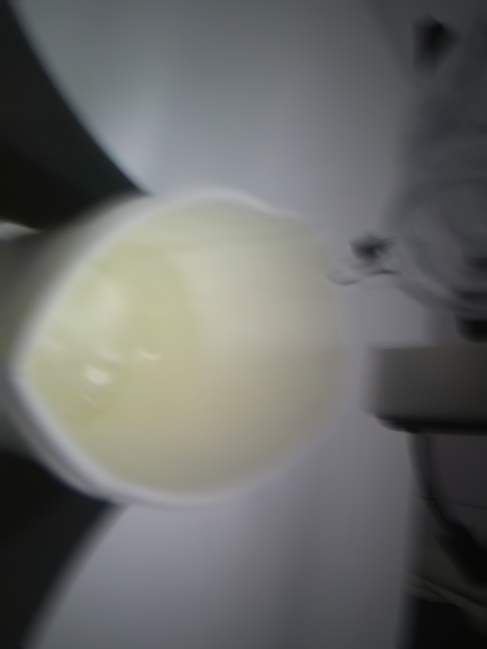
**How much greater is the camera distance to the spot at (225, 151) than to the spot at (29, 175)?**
22.9 cm

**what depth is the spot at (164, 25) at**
26.7 cm

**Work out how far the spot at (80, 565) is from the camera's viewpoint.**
22.3 cm

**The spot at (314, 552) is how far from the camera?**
38.2 cm

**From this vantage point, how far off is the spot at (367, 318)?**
47.0 cm

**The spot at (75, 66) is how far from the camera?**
22.3 cm

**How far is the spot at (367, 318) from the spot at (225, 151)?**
22.7 cm

